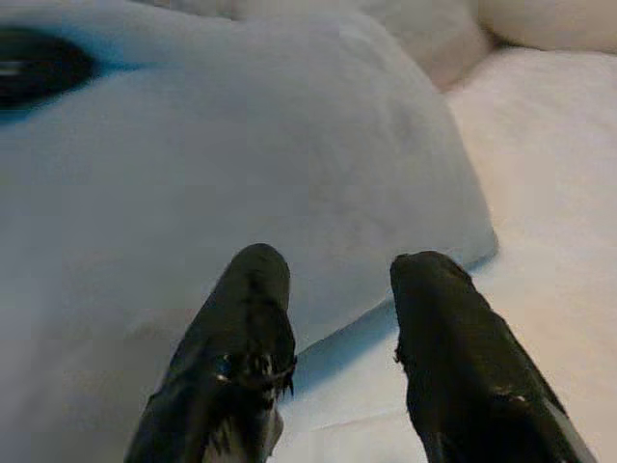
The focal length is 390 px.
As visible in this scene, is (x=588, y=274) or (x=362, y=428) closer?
(x=362, y=428)

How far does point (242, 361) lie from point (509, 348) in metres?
0.043

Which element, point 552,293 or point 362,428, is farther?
point 552,293

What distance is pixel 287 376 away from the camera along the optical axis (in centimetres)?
6.8

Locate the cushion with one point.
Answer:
(242,164)

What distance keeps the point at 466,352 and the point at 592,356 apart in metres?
0.265

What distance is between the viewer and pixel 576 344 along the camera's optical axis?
0.268 m

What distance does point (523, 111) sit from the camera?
0.586 meters

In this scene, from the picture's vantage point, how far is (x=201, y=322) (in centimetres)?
6.9

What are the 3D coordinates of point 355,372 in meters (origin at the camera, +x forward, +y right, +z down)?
(0.267, 0.032, 0.096)

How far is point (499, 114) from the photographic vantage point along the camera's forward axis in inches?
23.24

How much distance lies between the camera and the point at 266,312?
71mm

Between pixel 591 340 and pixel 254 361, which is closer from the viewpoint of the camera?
pixel 254 361

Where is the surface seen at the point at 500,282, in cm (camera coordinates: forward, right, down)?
(31.9, 15.7, 4.2)

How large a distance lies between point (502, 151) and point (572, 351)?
0.303 m

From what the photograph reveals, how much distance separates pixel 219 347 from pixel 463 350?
39mm

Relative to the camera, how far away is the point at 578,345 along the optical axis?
10.56 inches

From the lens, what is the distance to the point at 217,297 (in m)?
0.075
